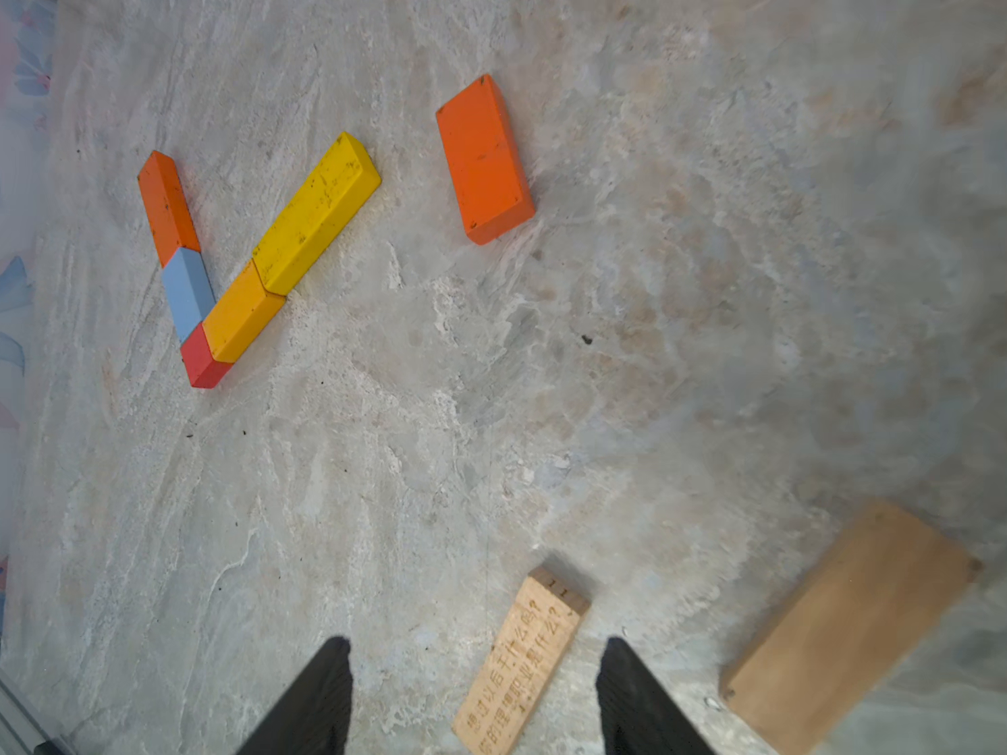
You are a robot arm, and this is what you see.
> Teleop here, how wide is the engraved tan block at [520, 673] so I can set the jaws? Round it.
1 inch
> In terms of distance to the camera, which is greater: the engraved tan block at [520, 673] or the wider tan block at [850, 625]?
The engraved tan block
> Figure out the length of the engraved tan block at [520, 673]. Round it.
3 inches
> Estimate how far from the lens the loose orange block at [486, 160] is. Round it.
8 inches
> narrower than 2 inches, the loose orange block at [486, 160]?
Yes
